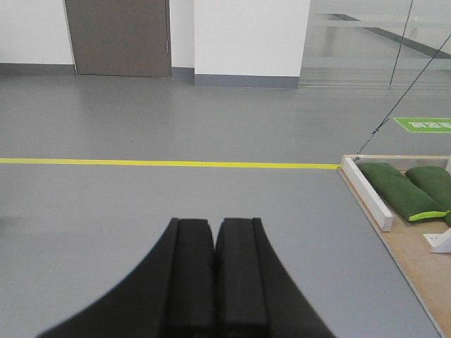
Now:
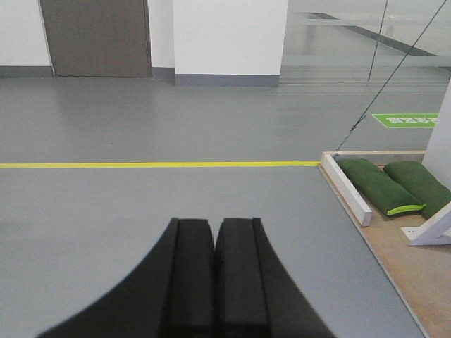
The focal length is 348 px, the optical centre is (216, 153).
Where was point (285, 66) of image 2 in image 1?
[304, 67]
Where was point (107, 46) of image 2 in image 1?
[128, 46]
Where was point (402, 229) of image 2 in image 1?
[424, 235]
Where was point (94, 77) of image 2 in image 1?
[115, 76]
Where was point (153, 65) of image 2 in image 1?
[173, 65]
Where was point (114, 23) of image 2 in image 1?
[136, 23]
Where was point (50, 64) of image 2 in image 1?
[73, 63]
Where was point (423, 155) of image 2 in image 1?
[447, 160]
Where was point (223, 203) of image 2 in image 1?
[241, 204]
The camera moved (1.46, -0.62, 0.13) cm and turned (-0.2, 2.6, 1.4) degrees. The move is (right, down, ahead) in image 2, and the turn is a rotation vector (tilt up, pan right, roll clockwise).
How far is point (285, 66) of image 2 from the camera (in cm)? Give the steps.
Same point in image 1: (304, 67)
Lens distortion: small
Without the rotation = (304, 67) rotated by (0.2, -2.6, -1.4) degrees = (285, 65)
Disparity in y = 65 - 66 = -1 px, too small to triangulate
Depth by eye ≈ 323.6 cm
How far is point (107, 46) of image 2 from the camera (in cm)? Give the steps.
Same point in image 1: (128, 46)
Lens distortion: small
Without the rotation = (128, 46) rotated by (0.2, -2.6, -1.4) degrees = (108, 46)
Disparity in x = 108 - 107 = 1 px, too small to triangulate
Depth by eye ≈ 318.2 cm
